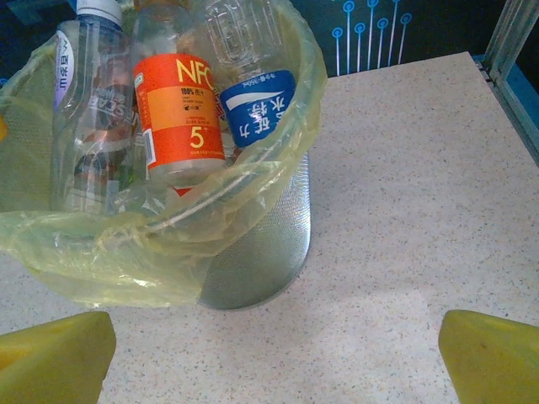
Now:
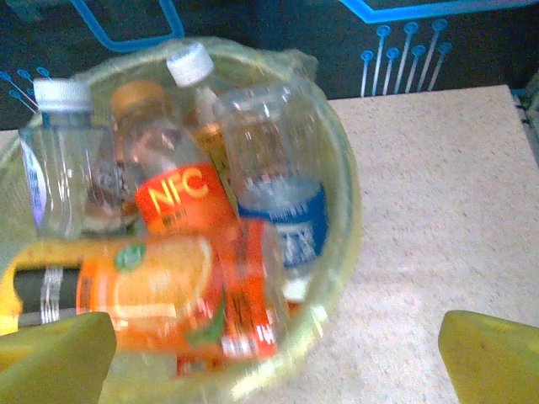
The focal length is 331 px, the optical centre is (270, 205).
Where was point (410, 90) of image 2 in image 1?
[381, 64]
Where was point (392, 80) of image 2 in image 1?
[363, 56]
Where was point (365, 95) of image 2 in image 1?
[341, 73]
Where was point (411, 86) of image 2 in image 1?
[381, 60]
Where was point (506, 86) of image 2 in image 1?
[467, 52]
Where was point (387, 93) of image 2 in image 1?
[361, 69]
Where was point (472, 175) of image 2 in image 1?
[447, 127]
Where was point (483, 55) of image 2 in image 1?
[441, 23]
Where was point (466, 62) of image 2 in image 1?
[427, 32]
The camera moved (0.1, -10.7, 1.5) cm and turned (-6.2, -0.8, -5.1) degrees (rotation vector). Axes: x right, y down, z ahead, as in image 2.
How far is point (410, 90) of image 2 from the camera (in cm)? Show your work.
Same point in image 1: (381, 64)
Lens distortion: small
Corrected for the turn = (381, 64) rotated by (6.2, 0.8, 5.1) degrees = (407, 30)
Shift in y = 30 - 90 = -60 px
Pixels from centre = 30 - 205 = -175 px
Depth = (focal length × move down - pixels from centre × move ahead) / shift = (331 × (-10.7) - (-175) × 1.5) / (-60) = (-3541.7 - (-262.5)) / (-60) = -3279.2 / (-60) = 54.7 cm
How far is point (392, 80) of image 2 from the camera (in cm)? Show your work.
Same point in image 1: (363, 56)
Lens distortion: small
Corrected for the turn = (363, 56) rotated by (6.2, 0.8, 5.1) degrees = (389, 20)
Shift in y = 20 - 80 = -60 px
Pixels from centre = 20 - 205 = -185 px
Depth = (focal length × move down - pixels from centre × move ahead) / shift = (331 × (-10.7) - (-185) × 1.5) / (-60) = (-3541.7 - (-277.5)) / (-60) = -3264.2 / (-60) = 54.4 cm
